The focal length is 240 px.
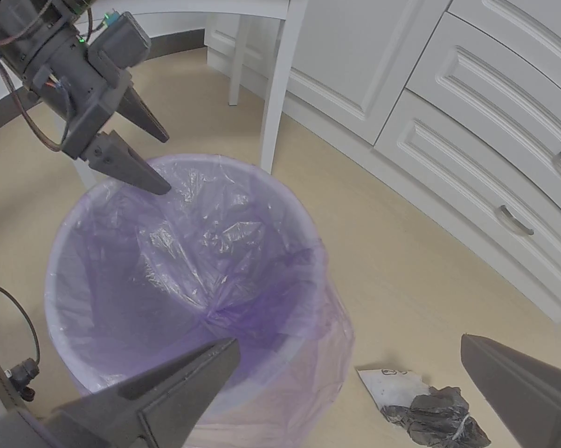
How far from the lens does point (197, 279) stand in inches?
10.68

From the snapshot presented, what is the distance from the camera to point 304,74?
1.997ft

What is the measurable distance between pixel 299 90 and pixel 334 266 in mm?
508

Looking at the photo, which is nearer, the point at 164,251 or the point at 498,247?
the point at 164,251

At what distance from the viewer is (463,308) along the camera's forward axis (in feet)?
1.400

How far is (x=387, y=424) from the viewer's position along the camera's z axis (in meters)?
0.296

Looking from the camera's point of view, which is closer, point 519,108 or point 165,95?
point 519,108

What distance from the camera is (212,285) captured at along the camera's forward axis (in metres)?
0.269

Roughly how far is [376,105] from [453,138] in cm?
20.0

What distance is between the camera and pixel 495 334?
0.388 m

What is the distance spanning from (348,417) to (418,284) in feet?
0.999

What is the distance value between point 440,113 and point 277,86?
0.344 metres

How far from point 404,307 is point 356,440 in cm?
26.2

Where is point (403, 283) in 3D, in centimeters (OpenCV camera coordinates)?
(25.4, 12.8, 45.6)

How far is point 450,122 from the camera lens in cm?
40.1

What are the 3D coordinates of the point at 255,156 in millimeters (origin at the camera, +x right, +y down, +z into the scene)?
(-68, -173, 623)

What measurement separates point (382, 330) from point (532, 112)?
50.9cm

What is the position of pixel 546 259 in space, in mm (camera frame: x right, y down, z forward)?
(636, 94, 358)

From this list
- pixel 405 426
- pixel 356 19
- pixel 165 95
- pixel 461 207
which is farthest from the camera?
pixel 165 95

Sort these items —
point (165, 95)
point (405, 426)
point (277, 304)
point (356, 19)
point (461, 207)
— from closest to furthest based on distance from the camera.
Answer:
point (277, 304) → point (405, 426) → point (356, 19) → point (461, 207) → point (165, 95)

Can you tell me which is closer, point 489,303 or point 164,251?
point 164,251

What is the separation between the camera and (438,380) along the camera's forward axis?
337 millimetres

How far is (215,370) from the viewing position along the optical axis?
0.079 metres
